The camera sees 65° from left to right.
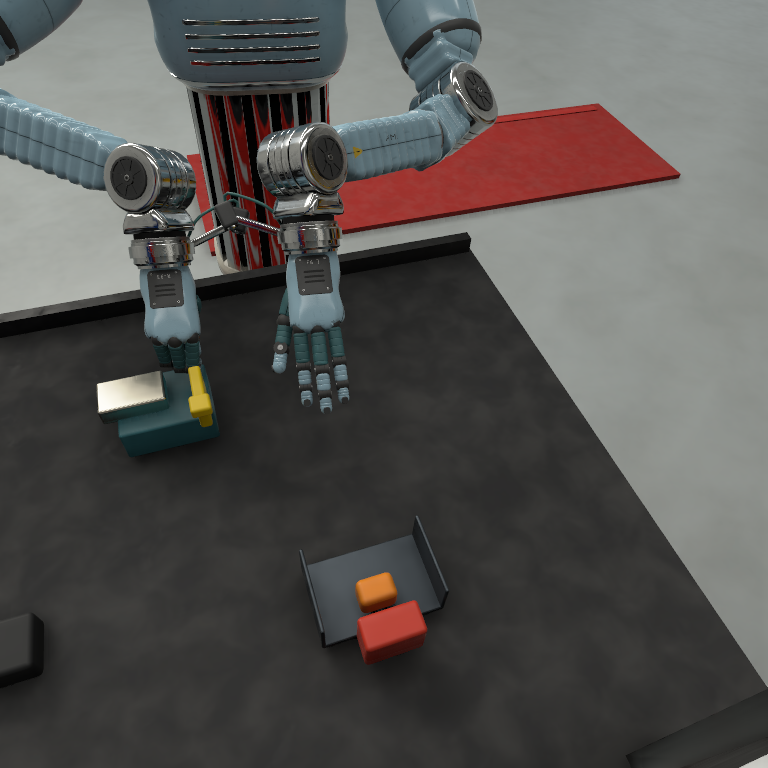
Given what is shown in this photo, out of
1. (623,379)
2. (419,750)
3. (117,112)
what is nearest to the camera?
(419,750)

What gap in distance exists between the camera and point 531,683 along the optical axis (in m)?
0.539

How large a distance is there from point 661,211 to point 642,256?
357 mm

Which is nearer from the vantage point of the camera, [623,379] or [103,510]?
[103,510]

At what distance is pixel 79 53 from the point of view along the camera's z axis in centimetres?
328.7

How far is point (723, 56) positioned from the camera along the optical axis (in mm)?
3668

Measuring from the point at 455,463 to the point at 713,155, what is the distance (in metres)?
2.918

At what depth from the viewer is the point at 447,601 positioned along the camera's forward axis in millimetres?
583

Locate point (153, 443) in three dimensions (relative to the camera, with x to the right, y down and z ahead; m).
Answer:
(-0.253, 0.065, 0.658)

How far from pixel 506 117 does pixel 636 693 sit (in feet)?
9.655

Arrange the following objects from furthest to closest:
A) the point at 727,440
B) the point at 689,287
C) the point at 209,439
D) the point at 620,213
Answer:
the point at 620,213 → the point at 689,287 → the point at 727,440 → the point at 209,439

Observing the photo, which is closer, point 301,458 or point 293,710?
point 293,710

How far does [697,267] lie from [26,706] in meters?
2.474

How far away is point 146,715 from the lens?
0.509m

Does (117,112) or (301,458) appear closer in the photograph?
(301,458)

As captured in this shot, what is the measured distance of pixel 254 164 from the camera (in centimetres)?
105.7

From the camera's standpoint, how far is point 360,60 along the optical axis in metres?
3.394

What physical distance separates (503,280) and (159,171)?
1.777 m

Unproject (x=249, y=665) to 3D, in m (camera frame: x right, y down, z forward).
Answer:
(-0.120, 0.252, 0.538)

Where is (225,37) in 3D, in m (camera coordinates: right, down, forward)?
(-0.221, -0.484, 0.839)

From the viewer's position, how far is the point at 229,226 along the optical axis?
0.620 m

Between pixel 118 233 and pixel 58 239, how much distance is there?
214 millimetres

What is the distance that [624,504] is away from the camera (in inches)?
26.01
